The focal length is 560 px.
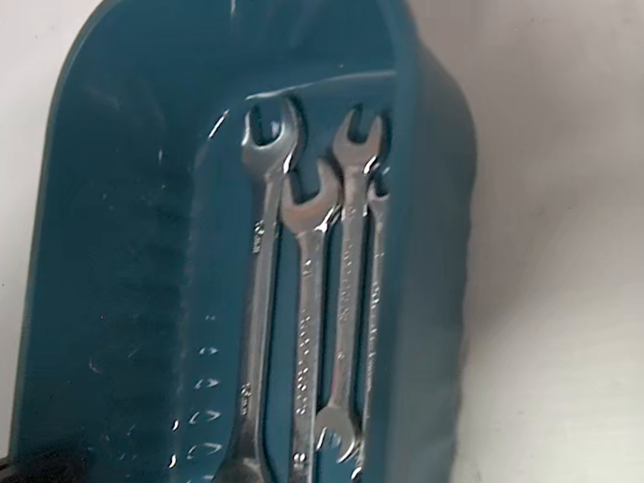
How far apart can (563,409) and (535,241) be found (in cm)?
5.0

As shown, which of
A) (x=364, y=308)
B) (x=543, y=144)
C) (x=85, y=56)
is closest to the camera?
(x=543, y=144)

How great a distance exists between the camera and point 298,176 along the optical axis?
0.234 metres

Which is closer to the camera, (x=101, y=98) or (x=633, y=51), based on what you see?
(x=633, y=51)

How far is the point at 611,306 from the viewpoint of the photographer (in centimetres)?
15.5

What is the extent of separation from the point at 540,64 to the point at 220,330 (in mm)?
162

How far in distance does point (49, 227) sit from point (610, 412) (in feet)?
0.700

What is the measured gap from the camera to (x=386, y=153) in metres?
0.209

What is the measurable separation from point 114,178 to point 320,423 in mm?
129

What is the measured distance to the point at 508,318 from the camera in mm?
175

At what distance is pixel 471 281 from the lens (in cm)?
18.5

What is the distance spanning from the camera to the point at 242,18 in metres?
0.214

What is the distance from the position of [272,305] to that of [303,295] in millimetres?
17

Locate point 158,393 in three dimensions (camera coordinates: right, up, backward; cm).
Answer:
(-6.9, -6.3, -25.9)

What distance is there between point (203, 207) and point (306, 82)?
0.073m

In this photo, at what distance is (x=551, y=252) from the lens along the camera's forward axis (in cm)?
16.9

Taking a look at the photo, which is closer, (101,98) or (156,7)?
(156,7)

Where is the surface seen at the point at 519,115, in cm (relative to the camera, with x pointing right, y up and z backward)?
(6.6, 3.9, -18.2)

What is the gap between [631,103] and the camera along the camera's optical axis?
160 mm

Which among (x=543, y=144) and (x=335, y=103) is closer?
(x=543, y=144)

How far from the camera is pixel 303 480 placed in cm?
21.2

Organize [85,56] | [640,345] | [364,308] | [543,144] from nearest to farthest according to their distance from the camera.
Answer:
[640,345], [543,144], [364,308], [85,56]

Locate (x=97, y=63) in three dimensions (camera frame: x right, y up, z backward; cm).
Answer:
(-8.4, 6.3, -23.9)
